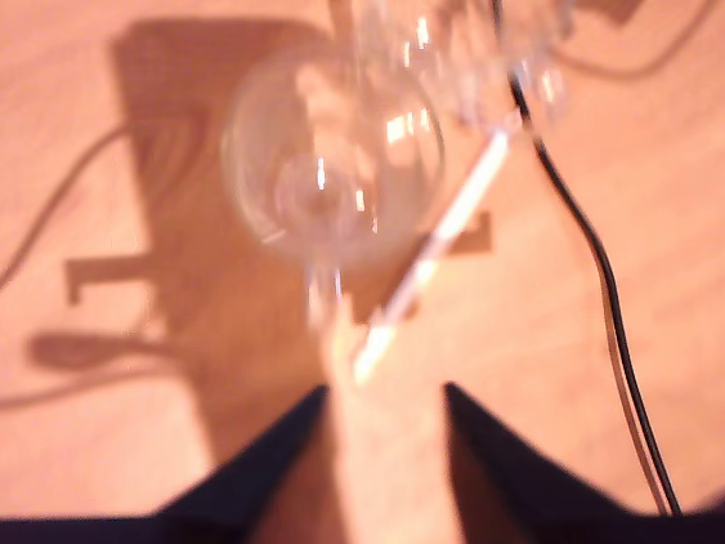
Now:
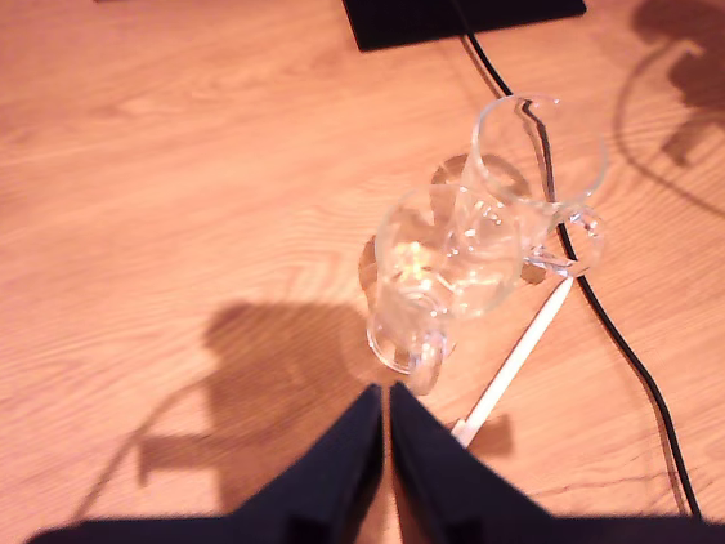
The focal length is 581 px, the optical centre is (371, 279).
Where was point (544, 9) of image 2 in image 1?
out of view
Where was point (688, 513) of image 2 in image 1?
[623, 378]
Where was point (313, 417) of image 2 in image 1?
[202, 322]
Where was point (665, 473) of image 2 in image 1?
[603, 339]
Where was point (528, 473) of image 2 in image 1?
[454, 357]
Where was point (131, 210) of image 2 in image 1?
out of view
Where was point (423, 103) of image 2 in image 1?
out of view
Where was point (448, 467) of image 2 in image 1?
on the gripper
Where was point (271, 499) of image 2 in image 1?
on the gripper
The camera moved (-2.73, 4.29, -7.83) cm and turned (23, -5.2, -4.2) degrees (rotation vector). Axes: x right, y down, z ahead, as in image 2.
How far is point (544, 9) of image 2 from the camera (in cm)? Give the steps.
Match in image 1: out of view, so can't triangulate
Depth by eye ≈ 45.3 cm
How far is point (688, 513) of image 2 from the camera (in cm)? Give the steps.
Match in image 1: (623, 378)
Lens distortion: small
Without the rotation = (623, 378) rotated by (-23, 5.2, 4.2) degrees = (724, 692)
Parallax in y = 692 − 513 = 179 px
Pixels from centre = 692 − 279 = 413 px
Depth = (focal length × move down − pixels from centre × move ahead) ÷ parallax = (581 × 4.29 − 413 × (-7.83)) ÷ 179 = (2492.49 − (-3233.79)) ÷ 179 = 5726.28 ÷ 179 = 32.0 cm
